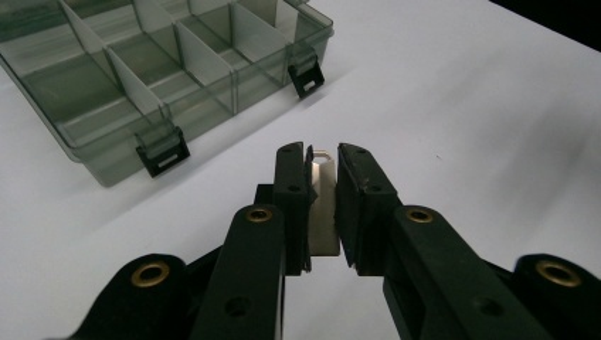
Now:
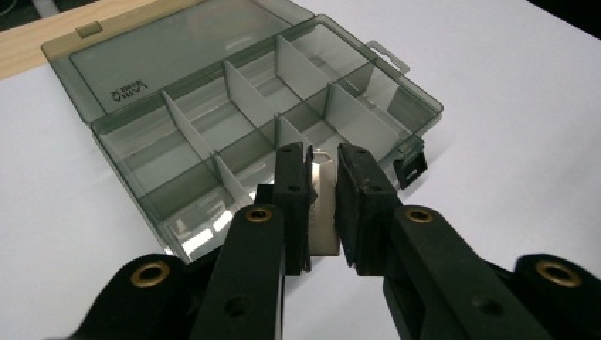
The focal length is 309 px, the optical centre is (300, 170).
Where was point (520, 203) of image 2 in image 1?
[411, 113]
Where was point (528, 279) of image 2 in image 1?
on the gripper
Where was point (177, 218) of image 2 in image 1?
[77, 122]
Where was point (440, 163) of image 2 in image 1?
[340, 83]
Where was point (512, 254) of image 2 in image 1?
[400, 150]
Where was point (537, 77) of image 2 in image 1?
[435, 23]
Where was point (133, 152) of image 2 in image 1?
[36, 69]
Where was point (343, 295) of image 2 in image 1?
[237, 181]
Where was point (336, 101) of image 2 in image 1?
[240, 22]
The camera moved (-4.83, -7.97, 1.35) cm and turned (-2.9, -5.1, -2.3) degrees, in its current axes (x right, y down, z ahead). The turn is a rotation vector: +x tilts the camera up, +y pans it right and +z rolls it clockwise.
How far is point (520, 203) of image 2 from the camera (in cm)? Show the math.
Same point in image 1: (411, 113)
Lens distortion: small
With the camera's turn undone = (411, 113) rotated by (2.9, 5.1, 2.3) degrees = (447, 99)
Parallax in y = 99 - 203 = -104 px
Pixels from centre = 99 - 170 = -71 px
Depth = (focal length * move down - pixels from centre * move ahead) / parallax = (309 * (-7.97) - (-71) * 1.35) / (-104) = (-2462.73 - (-95.85)) / (-104) = -2366.88 / (-104) = 22.8 cm
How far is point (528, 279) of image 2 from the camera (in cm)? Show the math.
Same point in image 1: it moves with the camera, so can't triangulate
Depth by eye: about 5.9 cm
